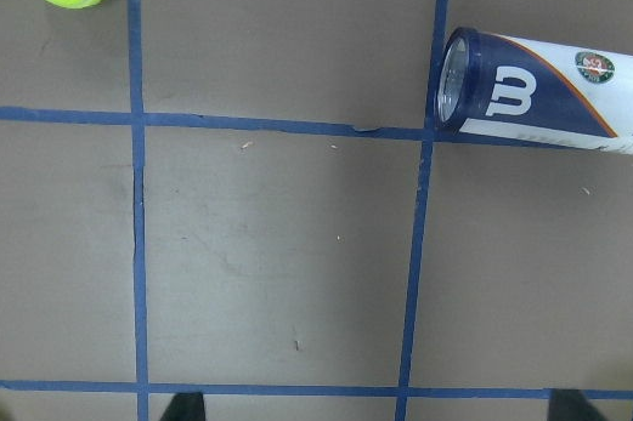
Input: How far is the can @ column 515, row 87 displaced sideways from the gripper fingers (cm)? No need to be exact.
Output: right 11
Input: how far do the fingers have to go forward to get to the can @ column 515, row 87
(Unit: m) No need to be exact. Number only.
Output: 0.27
